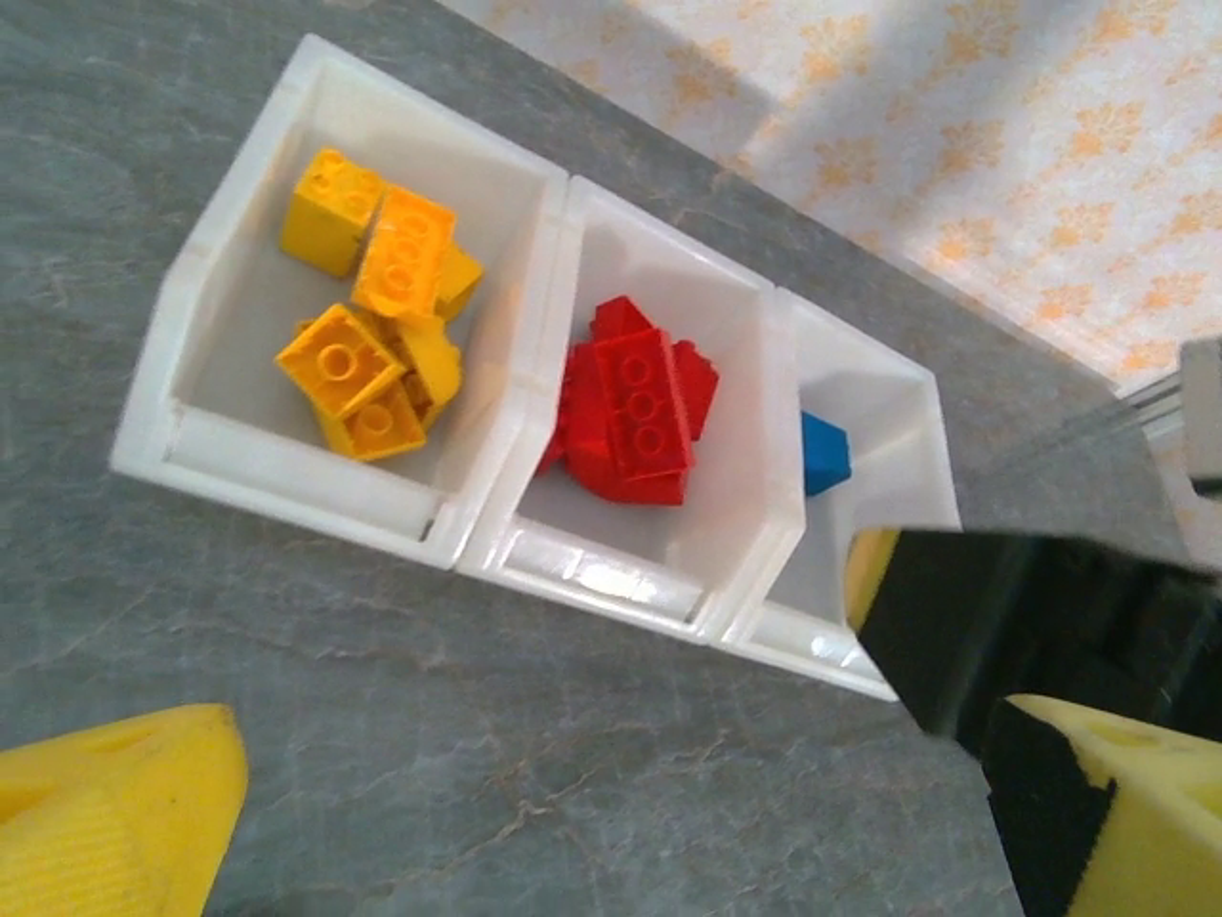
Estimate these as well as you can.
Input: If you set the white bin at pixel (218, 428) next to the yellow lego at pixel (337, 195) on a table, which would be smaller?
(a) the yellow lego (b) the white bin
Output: a
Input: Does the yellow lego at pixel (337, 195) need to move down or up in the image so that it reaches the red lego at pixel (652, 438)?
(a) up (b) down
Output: b
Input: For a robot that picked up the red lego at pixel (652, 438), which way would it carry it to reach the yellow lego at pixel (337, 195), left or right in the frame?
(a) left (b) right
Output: a
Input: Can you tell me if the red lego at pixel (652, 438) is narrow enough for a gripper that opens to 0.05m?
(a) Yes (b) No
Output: a
